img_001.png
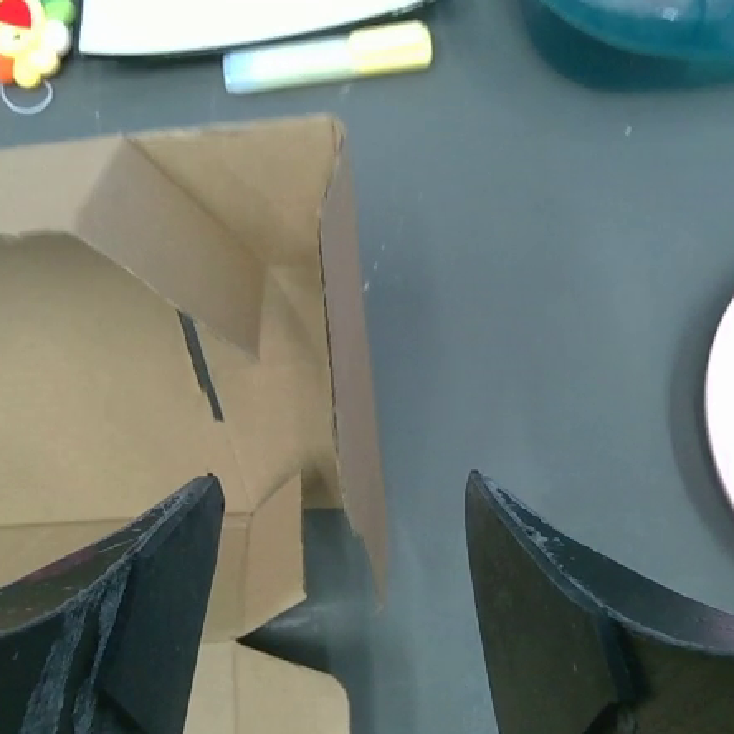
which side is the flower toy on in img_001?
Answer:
Left
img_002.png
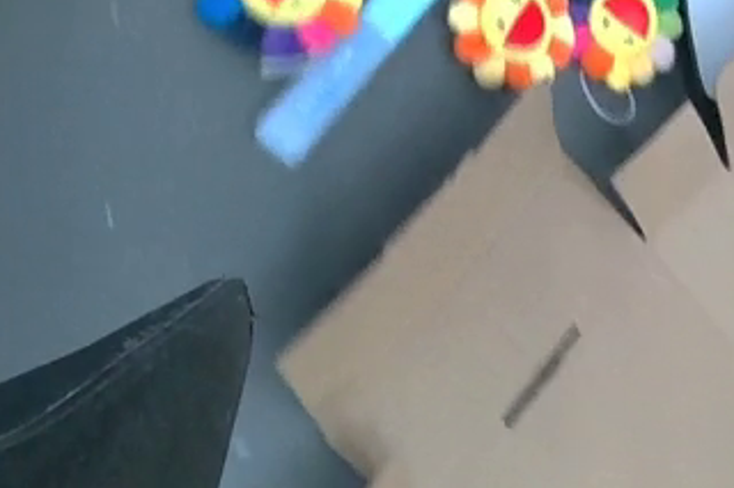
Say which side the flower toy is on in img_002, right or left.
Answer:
Right
